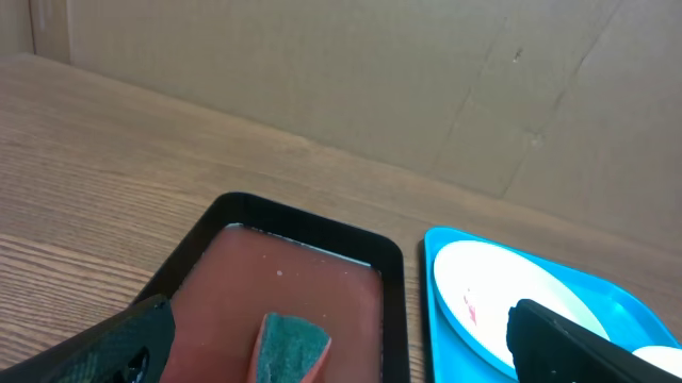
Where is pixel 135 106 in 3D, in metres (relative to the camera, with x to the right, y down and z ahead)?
(-0.316, -0.132, 0.525)

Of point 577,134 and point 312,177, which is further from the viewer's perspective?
point 577,134

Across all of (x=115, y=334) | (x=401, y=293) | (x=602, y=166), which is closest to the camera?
(x=115, y=334)

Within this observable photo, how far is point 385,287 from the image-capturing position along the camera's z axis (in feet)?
1.123

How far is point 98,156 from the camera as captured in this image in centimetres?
39.4

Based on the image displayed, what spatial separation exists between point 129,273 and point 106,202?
10.2cm

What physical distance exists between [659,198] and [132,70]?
0.966 m

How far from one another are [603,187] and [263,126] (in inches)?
24.54

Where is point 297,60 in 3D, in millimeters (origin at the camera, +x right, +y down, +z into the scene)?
(-73, -217, 563)

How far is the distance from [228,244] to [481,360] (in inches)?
10.02

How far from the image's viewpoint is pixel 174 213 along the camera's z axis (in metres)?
0.353

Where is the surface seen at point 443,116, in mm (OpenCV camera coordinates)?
(172, -130, 587)

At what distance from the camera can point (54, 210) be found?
310mm

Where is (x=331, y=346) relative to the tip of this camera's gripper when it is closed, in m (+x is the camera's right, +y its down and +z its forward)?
(-0.008, 0.089, 0.179)

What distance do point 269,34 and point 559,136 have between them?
0.515 m

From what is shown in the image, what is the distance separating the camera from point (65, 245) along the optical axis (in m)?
0.283

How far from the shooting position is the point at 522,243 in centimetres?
51.8

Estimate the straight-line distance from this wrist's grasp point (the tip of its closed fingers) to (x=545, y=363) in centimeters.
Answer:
5.1

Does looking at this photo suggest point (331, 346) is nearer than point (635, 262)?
Yes

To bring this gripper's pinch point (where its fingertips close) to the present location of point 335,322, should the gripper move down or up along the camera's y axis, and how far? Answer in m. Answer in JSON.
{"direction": "down", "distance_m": 0.077}

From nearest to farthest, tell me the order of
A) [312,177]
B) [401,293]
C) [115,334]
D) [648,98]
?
[115,334], [401,293], [312,177], [648,98]

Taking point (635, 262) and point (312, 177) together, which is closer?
point (312, 177)

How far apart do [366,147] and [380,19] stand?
208 mm

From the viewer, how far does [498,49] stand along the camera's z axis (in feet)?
1.748

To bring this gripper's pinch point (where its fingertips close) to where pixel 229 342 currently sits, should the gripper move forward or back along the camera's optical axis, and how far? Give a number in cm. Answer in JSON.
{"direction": "forward", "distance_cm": 15.7}

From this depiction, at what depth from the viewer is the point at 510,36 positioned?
0.524 meters

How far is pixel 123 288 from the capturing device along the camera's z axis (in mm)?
265
